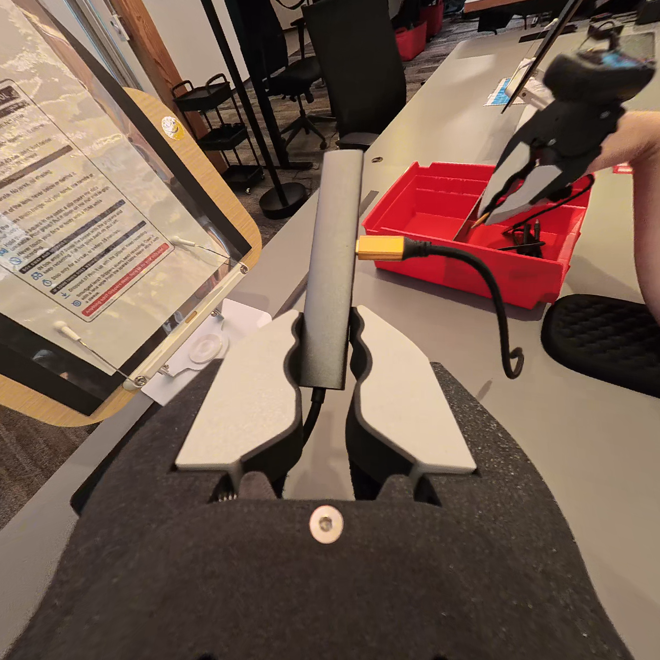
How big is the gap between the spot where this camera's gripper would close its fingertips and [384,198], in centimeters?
42.7

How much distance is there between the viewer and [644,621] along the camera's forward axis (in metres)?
0.230

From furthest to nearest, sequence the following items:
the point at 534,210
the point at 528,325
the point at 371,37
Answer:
the point at 371,37 → the point at 534,210 → the point at 528,325

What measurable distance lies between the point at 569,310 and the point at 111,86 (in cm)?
61.7

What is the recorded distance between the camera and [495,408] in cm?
35.0

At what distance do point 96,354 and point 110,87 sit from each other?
284 millimetres

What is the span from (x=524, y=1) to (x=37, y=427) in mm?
3074

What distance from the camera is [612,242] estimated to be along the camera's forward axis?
45.7cm

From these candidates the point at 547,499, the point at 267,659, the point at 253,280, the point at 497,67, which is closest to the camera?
the point at 267,659

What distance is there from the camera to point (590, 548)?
26.1 centimetres

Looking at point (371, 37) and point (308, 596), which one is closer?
point (308, 596)

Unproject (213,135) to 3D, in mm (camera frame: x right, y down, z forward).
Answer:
(-941, -1572, 2240)

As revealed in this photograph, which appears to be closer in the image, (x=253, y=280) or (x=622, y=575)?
(x=622, y=575)

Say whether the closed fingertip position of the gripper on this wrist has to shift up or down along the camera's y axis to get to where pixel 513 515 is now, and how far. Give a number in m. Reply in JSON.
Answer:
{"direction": "down", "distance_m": 0.045}

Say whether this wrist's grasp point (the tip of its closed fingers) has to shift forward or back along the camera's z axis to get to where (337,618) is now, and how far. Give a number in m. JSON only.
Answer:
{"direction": "back", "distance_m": 0.105}

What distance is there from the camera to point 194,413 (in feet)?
0.243

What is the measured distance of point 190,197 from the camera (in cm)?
35.6

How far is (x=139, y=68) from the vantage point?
11.137 feet

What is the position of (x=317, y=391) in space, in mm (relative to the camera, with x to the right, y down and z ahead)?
(-6, 27, 122)

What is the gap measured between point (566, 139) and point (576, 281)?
0.722 feet

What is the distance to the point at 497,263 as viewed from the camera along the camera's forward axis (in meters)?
0.377

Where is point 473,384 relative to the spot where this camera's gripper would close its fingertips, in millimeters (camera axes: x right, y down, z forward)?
(195, 82, 230)

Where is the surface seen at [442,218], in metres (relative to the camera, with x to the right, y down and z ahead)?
(0.236, -0.234, 0.579)

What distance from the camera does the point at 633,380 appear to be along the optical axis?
32.2 cm

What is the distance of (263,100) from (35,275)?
255.7 cm

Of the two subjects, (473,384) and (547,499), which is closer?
(547,499)

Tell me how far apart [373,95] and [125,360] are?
4.901ft
